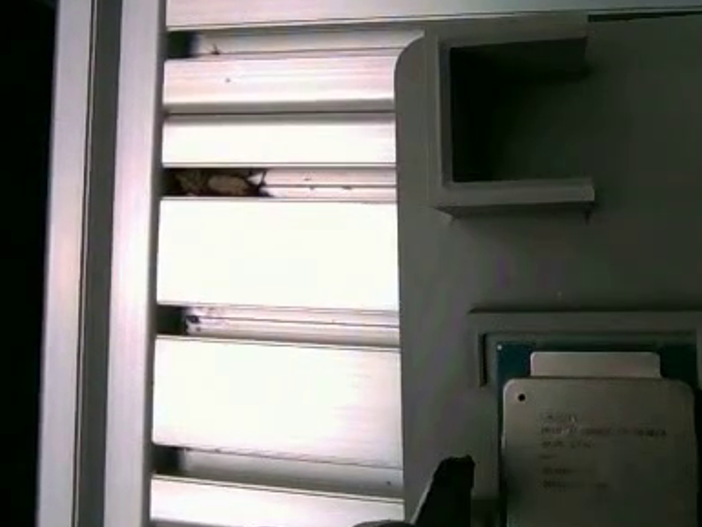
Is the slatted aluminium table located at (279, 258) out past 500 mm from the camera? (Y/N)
N

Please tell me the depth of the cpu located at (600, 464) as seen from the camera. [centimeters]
The camera is 15.3 cm from the cpu located at (600, 464).

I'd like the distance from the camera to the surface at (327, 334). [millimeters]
That's 197 mm.

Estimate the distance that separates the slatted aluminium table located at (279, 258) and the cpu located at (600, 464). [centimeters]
They're about 9.7 cm apart.

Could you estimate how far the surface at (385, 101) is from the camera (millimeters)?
The depth is 190 mm.

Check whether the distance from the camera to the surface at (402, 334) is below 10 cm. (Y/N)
N

